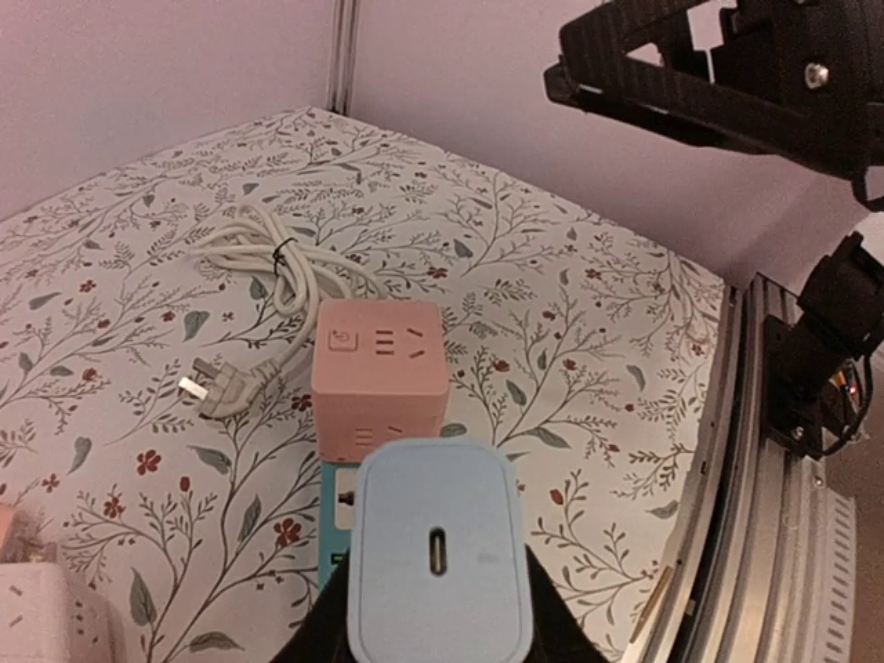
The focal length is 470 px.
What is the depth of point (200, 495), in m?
0.23
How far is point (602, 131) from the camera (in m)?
0.57
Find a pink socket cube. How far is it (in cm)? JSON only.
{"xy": [379, 355], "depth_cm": 20.5}
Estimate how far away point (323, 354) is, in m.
0.20
